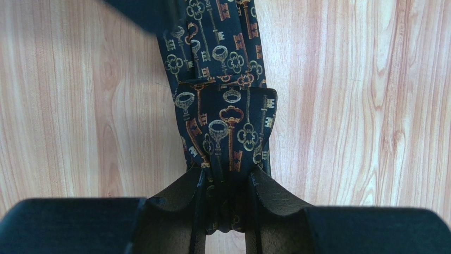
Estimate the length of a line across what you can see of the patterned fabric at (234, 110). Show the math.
Physical size ≈ 5.6 cm
Opposite edges: (177, 124), (276, 101)
Size in the image = √((276 - 177)² + (124 - 101)²) = 102 px
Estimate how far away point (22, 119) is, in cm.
15.5
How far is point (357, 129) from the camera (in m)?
0.16
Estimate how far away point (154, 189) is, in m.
0.17
